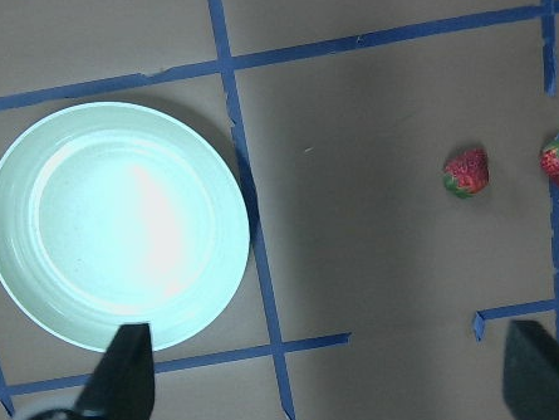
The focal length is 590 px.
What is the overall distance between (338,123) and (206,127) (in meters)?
0.100

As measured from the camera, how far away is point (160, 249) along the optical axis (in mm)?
466

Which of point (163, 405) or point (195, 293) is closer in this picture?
point (195, 293)

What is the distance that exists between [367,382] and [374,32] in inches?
11.42

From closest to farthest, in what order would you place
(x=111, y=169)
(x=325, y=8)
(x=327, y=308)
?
(x=325, y=8), (x=111, y=169), (x=327, y=308)

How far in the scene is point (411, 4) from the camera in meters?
0.419

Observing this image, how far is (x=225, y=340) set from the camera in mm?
495

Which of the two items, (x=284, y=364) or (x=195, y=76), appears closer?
(x=195, y=76)

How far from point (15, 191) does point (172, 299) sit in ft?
0.475

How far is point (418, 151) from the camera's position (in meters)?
0.451

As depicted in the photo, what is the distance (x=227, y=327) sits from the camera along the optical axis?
49.2cm

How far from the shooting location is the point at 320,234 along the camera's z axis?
47.0 cm

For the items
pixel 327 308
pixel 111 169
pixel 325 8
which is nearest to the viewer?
pixel 325 8

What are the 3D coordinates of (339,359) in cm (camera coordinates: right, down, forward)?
(5.1, 12.6, 50.1)

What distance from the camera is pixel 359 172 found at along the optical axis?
45.5cm

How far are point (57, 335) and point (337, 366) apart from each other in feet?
0.751

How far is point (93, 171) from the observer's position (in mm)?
448

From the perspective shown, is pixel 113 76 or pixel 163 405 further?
pixel 163 405

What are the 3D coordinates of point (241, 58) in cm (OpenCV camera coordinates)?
(-2.8, -11.1, 42.9)

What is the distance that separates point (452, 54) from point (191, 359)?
321mm

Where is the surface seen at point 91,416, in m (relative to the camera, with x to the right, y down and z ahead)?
(-0.035, 0.038, 0.110)

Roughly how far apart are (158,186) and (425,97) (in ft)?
0.698

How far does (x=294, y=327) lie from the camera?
1.616 ft
